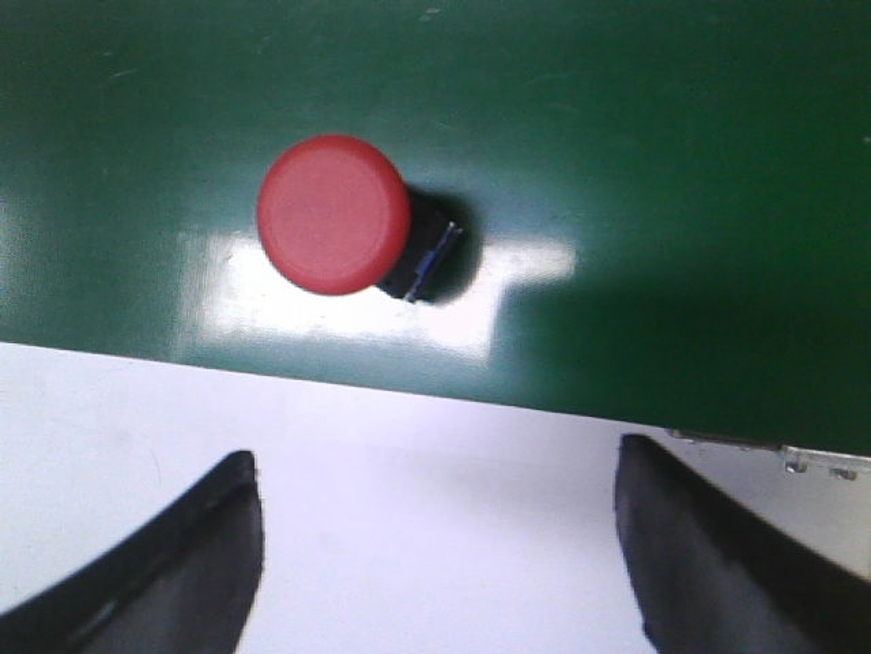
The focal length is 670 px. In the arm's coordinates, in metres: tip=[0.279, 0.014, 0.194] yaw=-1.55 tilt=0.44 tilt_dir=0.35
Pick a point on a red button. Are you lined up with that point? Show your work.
Red button: at (334, 205)
Where the gripper would land: (508, 403)
Gap right in the image: about -0.031 m
Gap up in the image: about 0.060 m
Image right, in the arm's axes = (cos(yaw), sin(yaw)) = (cos(-1.55), sin(-1.55)) = (0.021, -1.000)
Image up, in the arm's axes = (-sin(yaw), cos(yaw)) = (1.000, 0.021)
Move = gap right * image right + gap up * image up = -0.031 * (0.021, -1.000) + 0.060 * (1.000, 0.021) = (0.059, 0.032) m
New position = tip + move = (0.279, 0.014) + (0.059, 0.032) = (0.338, 0.046) m
Distance to move = sqrt(0.059^2 + 0.032^2) = 0.067 m
Lined up (within 0.02 m)? 0.067 >= 0.02, so no
